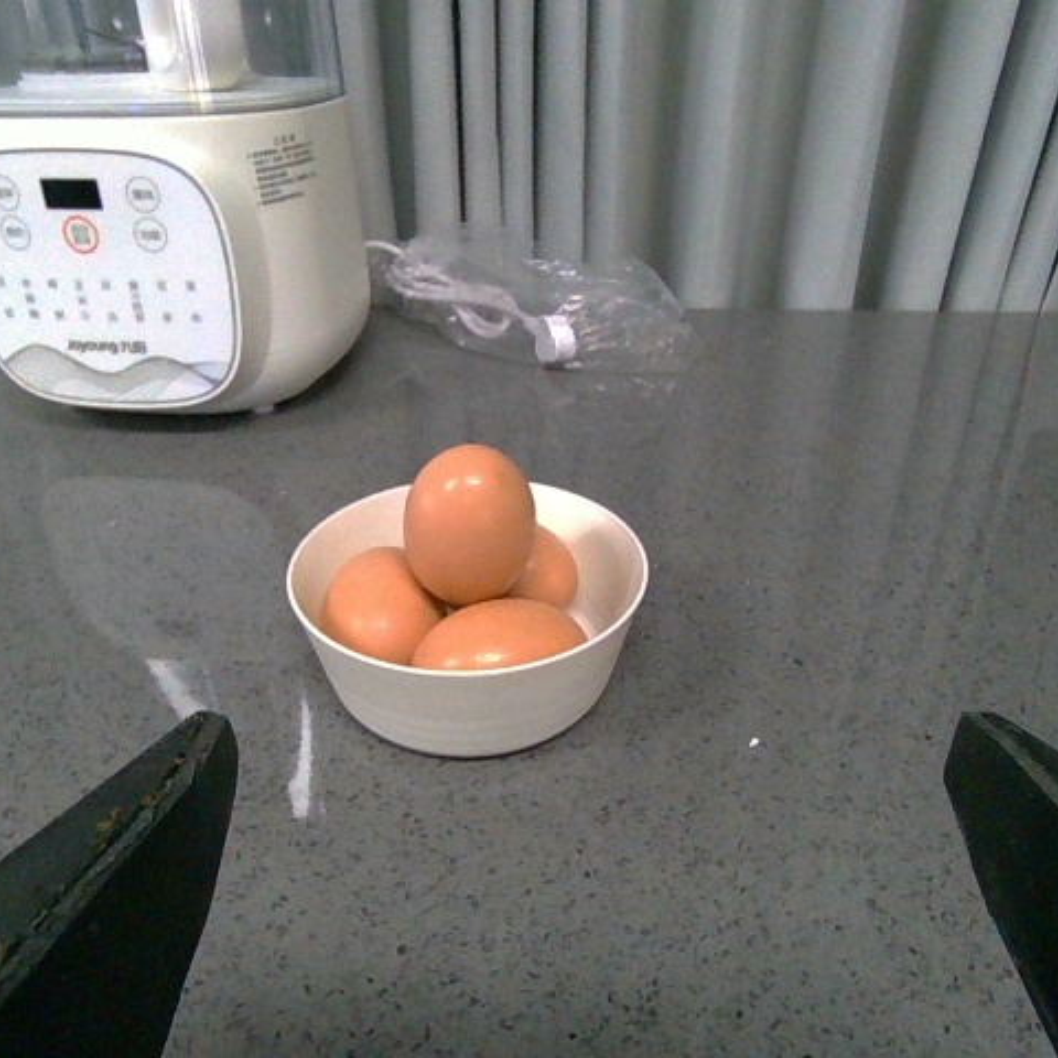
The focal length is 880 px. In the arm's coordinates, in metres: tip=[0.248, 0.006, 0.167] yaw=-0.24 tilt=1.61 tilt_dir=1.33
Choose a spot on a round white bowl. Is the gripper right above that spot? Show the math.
Round white bowl: pixel (470, 695)
Going straight down, the gripper lands: below the picture
Offset right in the picture: about -0.021 m
Offset up in the picture: about 0.123 m
Picture right, in the arm's axes = (cos(yaw), sin(yaw)) = (cos(-0.24), sin(-0.24)) = (0.971, -0.238)
Picture up, in the arm's axes = (-sin(yaw), cos(yaw)) = (0.238, 0.971)
Move = offset right * picture right + offset up * picture up = -0.021 * (0.971, -0.238) + 0.123 * (0.238, 0.971) = (0.009, 0.124) m
Target = tip + move = (0.248, 0.006) + (0.009, 0.124) = (0.257, 0.130) m
Distance to move = sqrt(0.009^2 + 0.124^2) = 0.124 m
Lined up (within 0.02 m)? 0.124 >= 0.02, so no
